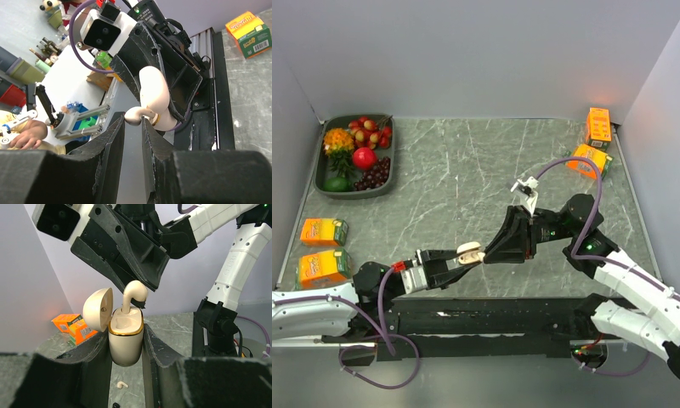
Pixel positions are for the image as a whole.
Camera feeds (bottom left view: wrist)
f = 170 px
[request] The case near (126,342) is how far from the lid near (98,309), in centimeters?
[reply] about 2.6 centimeters
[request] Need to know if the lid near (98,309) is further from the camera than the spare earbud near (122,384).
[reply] no
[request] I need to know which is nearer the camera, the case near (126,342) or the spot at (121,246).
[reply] the case near (126,342)
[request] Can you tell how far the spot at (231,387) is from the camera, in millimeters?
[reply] about 31 millimeters
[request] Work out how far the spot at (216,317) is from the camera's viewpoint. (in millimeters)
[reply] about 382 millimeters
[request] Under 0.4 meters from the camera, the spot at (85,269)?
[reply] no
